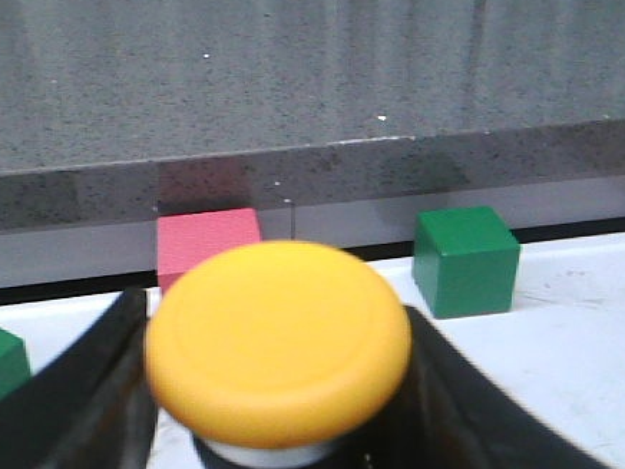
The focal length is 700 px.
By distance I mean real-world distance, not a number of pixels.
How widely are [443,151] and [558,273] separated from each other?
11.4 centimetres

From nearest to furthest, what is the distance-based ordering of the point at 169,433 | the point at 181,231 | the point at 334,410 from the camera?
the point at 334,410 < the point at 169,433 < the point at 181,231

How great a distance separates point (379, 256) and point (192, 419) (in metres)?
0.407

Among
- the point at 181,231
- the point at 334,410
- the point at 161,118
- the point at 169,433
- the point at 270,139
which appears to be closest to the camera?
the point at 334,410

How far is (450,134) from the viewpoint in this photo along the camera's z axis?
44.6 cm

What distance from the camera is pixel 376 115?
470 mm

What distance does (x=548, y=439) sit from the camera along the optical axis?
0.082m

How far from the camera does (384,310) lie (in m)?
0.107

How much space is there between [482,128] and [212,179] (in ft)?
0.572

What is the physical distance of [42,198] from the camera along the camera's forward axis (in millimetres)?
417

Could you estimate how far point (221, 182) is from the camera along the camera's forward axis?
1.424 feet

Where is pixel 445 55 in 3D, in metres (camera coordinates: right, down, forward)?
(0.108, -0.146, 0.572)

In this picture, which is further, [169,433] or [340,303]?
[169,433]

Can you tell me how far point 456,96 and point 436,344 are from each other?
0.416 meters

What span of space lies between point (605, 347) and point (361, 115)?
0.666 ft

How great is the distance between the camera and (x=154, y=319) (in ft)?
0.353

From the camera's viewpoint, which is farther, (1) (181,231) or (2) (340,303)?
(1) (181,231)

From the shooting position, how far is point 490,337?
1.399 feet

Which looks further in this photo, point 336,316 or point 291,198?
point 291,198

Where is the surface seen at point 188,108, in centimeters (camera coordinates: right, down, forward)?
(-8.6, -8.8, 48.1)

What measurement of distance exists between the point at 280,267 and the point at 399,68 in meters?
0.460

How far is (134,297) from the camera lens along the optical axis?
0.379 ft

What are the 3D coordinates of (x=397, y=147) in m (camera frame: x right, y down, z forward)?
(0.054, -0.055, 0.443)
